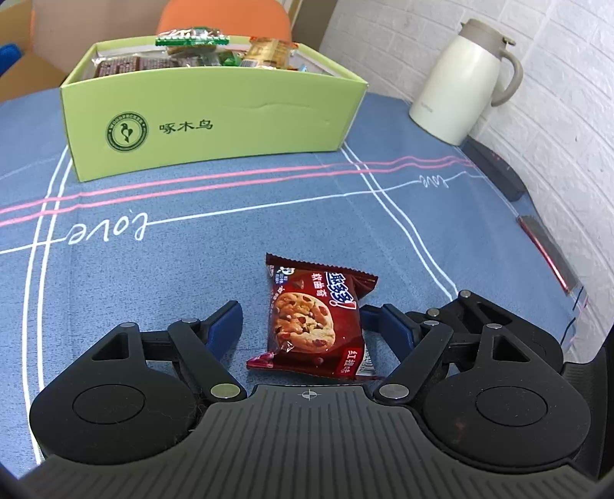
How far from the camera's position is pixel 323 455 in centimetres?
4.3

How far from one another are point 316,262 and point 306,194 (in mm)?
75

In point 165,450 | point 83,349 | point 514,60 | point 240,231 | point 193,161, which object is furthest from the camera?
point 514,60

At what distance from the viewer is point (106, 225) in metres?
0.168

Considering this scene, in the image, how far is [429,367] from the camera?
0.230 ft

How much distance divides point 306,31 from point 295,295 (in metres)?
1.145

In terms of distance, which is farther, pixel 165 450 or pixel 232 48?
pixel 232 48

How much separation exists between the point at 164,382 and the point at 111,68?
26.6 centimetres

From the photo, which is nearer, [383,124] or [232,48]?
[232,48]

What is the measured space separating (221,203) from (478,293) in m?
0.246

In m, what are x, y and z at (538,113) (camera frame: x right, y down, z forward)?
(0.440, -0.247, 0.386)

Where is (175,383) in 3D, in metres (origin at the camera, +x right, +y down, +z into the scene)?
(-0.035, 0.036, 0.061)

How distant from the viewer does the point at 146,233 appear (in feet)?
0.577

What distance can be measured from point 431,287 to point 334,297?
12.2 centimetres

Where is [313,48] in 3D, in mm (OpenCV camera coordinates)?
(5, -781, 976)

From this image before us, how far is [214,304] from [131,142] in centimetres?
14.8

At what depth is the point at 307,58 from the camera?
325 millimetres

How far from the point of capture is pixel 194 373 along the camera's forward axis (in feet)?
0.216

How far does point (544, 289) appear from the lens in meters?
0.290

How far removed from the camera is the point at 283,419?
53 millimetres

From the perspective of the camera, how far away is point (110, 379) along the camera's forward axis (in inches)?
2.20

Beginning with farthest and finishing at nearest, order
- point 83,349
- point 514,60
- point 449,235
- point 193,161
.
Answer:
point 514,60, point 449,235, point 193,161, point 83,349

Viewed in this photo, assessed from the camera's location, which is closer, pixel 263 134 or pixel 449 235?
pixel 263 134
